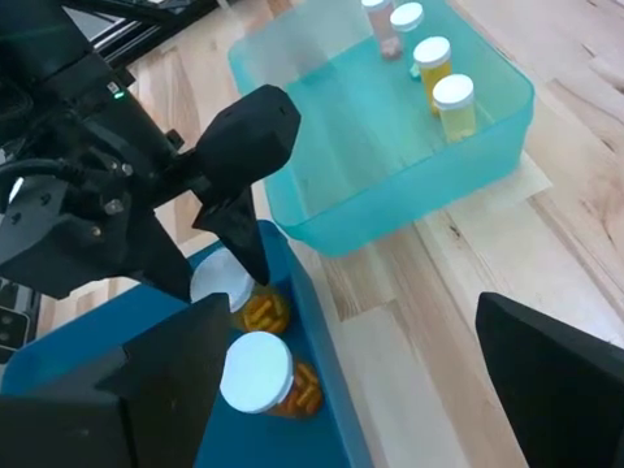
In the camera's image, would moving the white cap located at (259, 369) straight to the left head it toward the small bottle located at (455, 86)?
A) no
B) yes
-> A
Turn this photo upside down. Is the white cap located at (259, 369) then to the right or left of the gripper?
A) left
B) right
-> B
